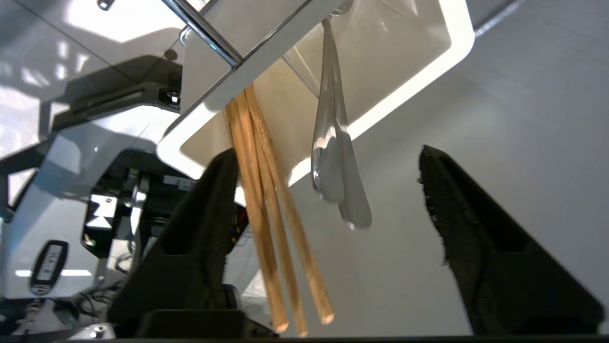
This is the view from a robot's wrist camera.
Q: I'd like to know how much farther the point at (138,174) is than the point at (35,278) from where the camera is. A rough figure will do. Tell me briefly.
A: It's 27 cm farther away.
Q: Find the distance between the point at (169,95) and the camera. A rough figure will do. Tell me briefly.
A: 54 cm, roughly.
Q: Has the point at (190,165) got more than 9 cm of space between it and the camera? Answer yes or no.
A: Yes
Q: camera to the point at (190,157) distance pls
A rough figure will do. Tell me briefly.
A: Roughly 18 cm.
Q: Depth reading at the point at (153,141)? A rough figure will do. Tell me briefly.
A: The depth is 54 cm.
